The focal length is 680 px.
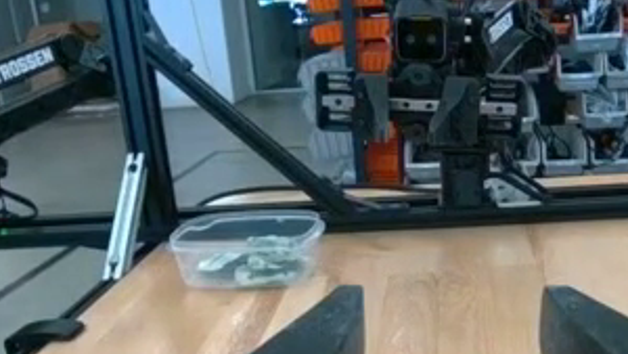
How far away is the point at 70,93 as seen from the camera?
0.923m

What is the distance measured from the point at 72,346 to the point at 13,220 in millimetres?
366

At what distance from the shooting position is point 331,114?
0.602 meters

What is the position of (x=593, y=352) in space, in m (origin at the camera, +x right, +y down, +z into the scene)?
(0.035, 0.022, 0.081)

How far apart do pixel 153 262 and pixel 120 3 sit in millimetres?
279

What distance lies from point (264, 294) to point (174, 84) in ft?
0.971

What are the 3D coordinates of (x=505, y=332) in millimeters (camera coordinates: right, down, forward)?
(147, 118, 503)

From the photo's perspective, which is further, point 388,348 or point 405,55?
point 405,55

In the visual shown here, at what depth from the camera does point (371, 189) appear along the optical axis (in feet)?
2.741

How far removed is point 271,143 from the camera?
0.745 meters

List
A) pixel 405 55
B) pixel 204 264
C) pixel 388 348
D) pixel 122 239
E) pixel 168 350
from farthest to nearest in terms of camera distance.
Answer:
1. pixel 122 239
2. pixel 204 264
3. pixel 405 55
4. pixel 168 350
5. pixel 388 348

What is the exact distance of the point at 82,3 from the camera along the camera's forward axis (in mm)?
5146

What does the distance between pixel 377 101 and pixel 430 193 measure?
0.234 metres

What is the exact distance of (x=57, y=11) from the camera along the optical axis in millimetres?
5169

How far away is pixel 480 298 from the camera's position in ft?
1.857

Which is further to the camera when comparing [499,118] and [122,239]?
[122,239]

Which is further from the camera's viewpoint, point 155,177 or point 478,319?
point 155,177

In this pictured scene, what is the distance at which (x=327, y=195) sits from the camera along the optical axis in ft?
2.524

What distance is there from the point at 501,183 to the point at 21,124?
59.0cm

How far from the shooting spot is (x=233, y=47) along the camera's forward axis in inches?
199.77

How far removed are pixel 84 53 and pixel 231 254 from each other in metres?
0.432

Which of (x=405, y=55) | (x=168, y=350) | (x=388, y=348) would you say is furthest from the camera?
(x=405, y=55)

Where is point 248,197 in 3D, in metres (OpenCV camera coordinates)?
(-0.079, 0.027, 0.864)
